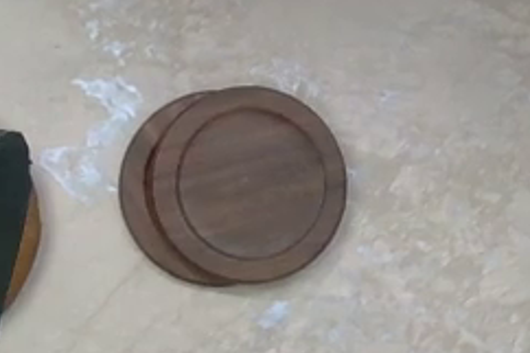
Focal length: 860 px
Tell me how wide the dark coaster at [246, 185] is. Answer in millimetres. Roughly is fine. Don't use digits. Eighty-nine millimetres
How far into the scene is the dark coaster at [246, 185], counting from the camera? Answer in millimetres. Roughly is fine. Don't use digits. Three hundred ninety-five millimetres
